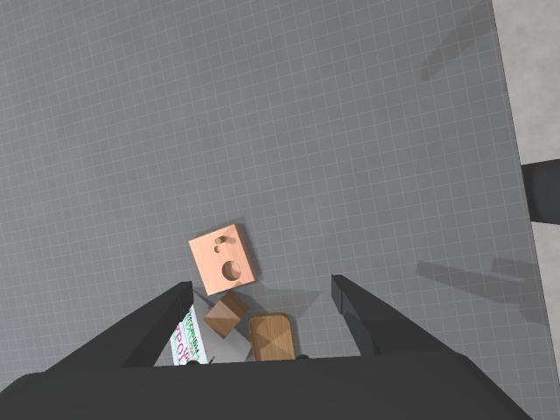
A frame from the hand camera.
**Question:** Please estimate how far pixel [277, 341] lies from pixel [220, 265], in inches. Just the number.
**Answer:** 5.6

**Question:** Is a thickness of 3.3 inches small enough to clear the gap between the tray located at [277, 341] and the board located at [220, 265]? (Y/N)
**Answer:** N

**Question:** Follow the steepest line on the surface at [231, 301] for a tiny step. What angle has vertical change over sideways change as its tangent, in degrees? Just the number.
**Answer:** 90

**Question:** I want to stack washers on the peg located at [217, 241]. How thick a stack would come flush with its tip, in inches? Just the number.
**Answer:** 0.8

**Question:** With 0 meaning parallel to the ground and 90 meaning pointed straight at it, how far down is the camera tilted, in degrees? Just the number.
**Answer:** 80

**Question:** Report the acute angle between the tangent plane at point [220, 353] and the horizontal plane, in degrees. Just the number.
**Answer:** 90

